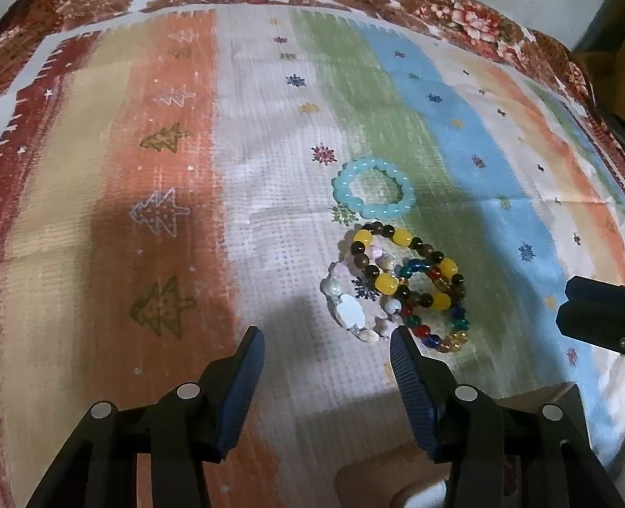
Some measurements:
the spot at <275, 200>/the spot at <403, 354> closer to camera = the spot at <403, 354>
the spot at <212, 354>/the spot at <404, 195> closer to camera = the spot at <212, 354>
the spot at <299, 490>/the spot at <467, 363> closer to camera = the spot at <299, 490>
the spot at <288, 209> distance to camera = 21 centimeters
distance from the spot at <288, 209> to the spot at <403, 354> = 14 centimeters
